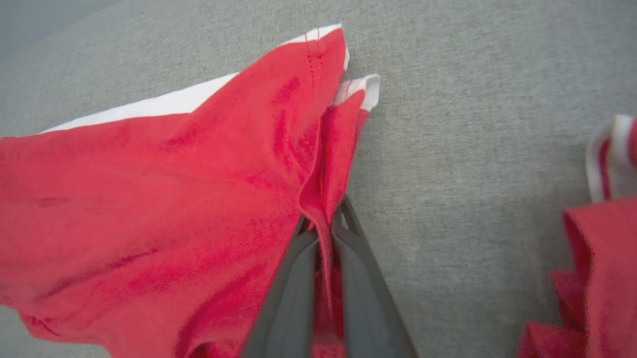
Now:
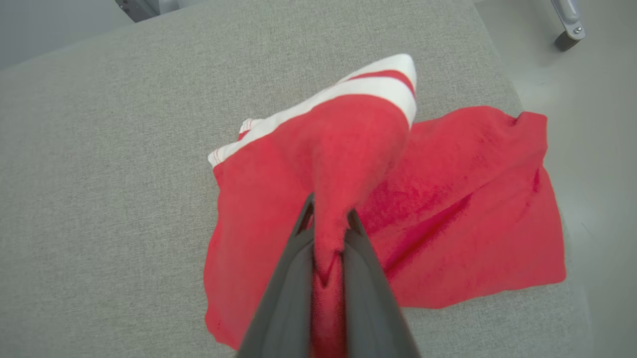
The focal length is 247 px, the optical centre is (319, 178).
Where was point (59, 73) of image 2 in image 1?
[141, 13]
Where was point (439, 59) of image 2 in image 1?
out of view
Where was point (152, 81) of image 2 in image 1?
[267, 21]
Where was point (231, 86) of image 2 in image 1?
[405, 31]
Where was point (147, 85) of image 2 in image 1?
[259, 28]
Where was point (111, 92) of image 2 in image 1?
[205, 38]
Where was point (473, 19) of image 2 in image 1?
out of view
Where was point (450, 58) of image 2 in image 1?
out of view
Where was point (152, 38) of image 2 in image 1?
out of view
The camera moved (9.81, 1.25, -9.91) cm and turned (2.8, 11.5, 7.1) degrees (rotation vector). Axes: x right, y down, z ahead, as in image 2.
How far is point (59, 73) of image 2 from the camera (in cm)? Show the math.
In image 1: (141, 13)
Lens distortion: too large to triangulate
Depth by eye ~ 27.6 cm
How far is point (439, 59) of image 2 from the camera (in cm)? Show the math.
In image 1: out of view, so can't triangulate
Depth by eye ~ 24.5 cm
